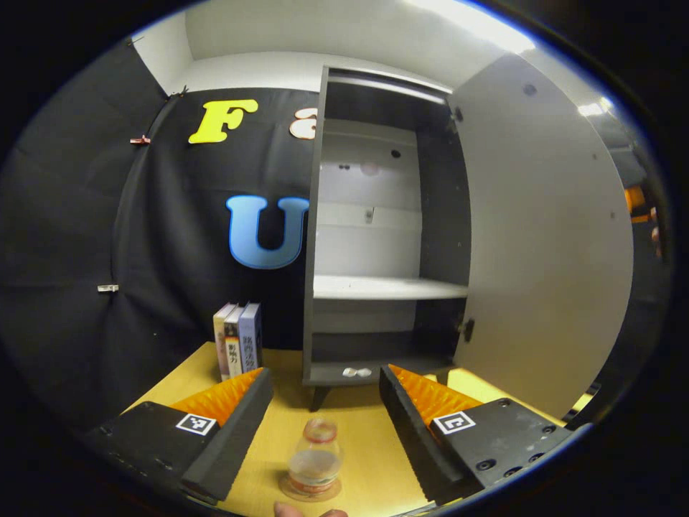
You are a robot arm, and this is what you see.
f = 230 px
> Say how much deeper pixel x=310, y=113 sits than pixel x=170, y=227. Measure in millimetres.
~161 mm
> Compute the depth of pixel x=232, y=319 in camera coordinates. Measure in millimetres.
~434 mm
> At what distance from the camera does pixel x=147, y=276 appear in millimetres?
~648 mm
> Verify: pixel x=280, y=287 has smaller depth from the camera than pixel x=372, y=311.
no
